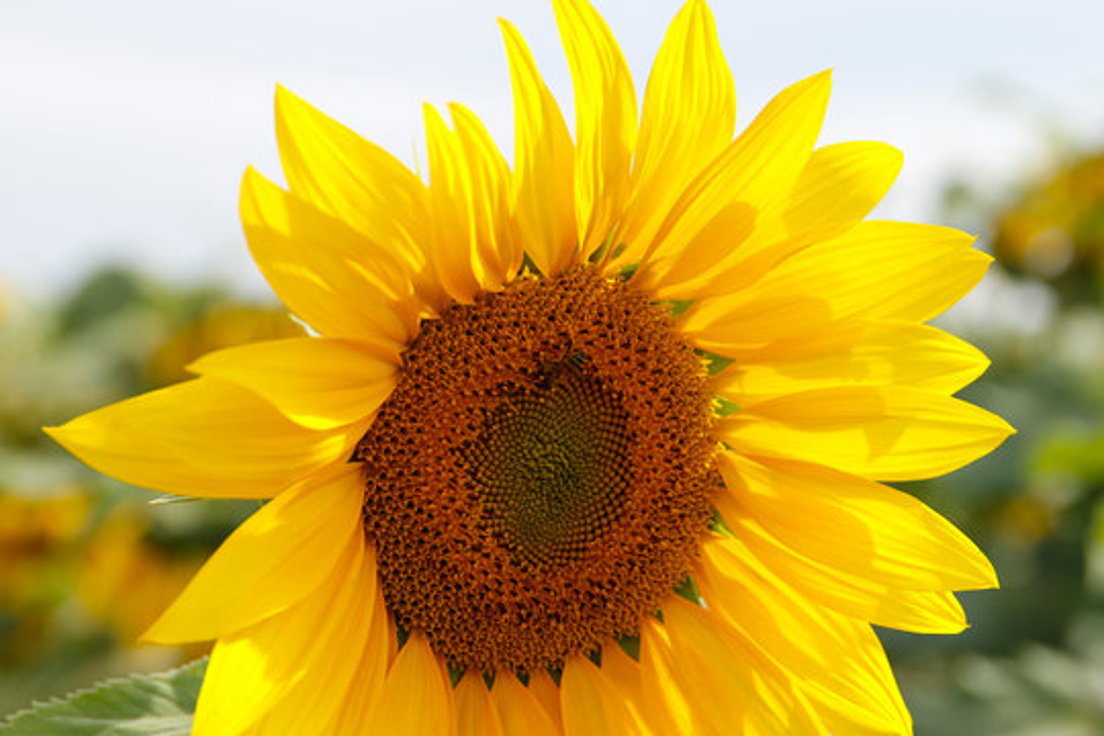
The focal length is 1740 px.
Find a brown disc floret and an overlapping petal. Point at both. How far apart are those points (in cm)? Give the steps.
Brown disc floret: at (540, 471), depth: about 48.1 cm
Overlapping petal: at (203, 444), depth: about 40.6 cm
Difference across the image: about 7.9 cm
Depth difference = 48.1 - 40.6 = 7.5 cm
Distance = sqrt(difference across the image^2 + depth difference^2) = sqrt(7.9^2 + 7.5^2) = 10.9 cm
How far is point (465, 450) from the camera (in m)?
0.464
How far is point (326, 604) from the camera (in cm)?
44.3
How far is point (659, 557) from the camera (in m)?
0.485
